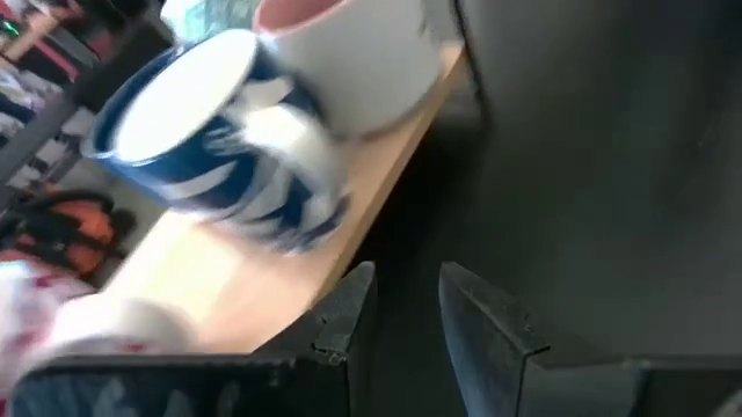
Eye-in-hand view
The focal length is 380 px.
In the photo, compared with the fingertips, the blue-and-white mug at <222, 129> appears higher.
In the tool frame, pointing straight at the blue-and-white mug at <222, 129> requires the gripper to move up.
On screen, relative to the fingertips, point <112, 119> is higher.
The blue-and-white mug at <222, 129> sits 0.087 metres from the gripper's fingertips.
